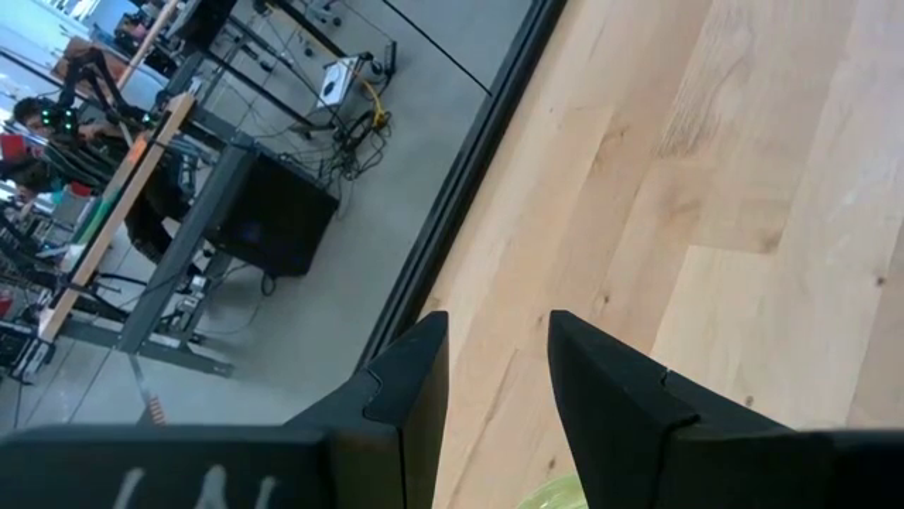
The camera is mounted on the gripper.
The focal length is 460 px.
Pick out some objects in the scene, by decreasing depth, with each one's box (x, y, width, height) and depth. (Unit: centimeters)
black box: [205, 151, 134, 125], 228.3 cm
wooden workbench: [38, 93, 157, 248], 207.3 cm
wooden workbench: [428, 0, 476, 508], 29.1 cm

